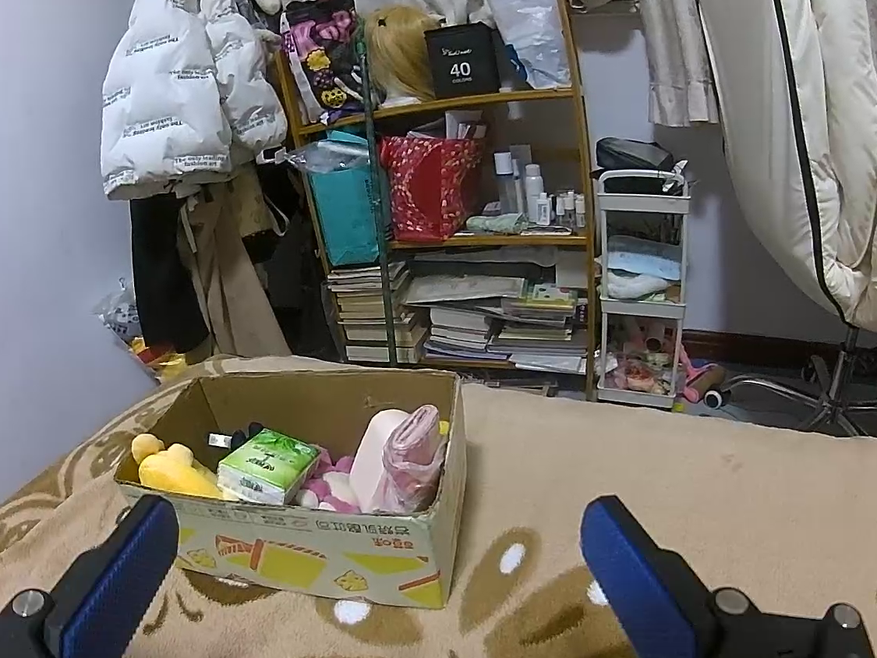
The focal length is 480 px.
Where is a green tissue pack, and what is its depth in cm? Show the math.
Pixel: (268, 463)
Edges: (224, 458), (310, 476)
Size in the image = sqrt((310 - 224)^2 + (476 - 458)^2) = 88 px
Physical size ≈ 6.6 cm
Depth = focal length * physical size / size in the image = 480 * 6.6 / 88 = 36.0 cm
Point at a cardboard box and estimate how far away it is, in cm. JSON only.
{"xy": [319, 556], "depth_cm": 29.9}
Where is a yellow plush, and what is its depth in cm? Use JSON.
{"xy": [166, 463], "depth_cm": 32.3}
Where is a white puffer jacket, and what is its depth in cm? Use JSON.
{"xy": [178, 78], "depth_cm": 84.4}
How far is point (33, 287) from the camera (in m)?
1.087
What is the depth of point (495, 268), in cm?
115.6
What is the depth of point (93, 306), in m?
1.249
